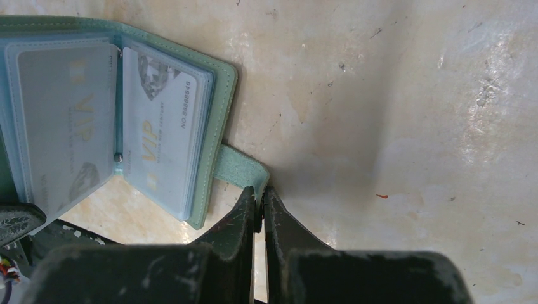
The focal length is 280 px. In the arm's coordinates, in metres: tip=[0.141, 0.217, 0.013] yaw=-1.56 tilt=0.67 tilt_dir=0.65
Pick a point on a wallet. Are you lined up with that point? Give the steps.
Wallet: pixel (117, 97)
Spot straight below the gripper: (264, 188)
Gap right in the picture ≈ -0.088 m
Gap up in the picture ≈ 0.046 m
Picture right, in the arm's axes = (cos(yaw), sin(yaw)) = (cos(-1.56), sin(-1.56)) = (0.011, -1.000)
Picture up, in the arm's axes = (-sin(yaw), cos(yaw)) = (1.000, 0.011)
Move = gap right * picture right + gap up * picture up = -0.088 * (0.011, -1.000) + 0.046 * (1.000, 0.011) = (0.045, 0.089) m
New position = tip + move = (0.141, 0.217) + (0.045, 0.089) = (0.186, 0.306) m
Distance to move = sqrt(0.045^2 + 0.089^2) = 0.100 m
Lined up (within 0.02 m)? 0.100 >= 0.02, so no
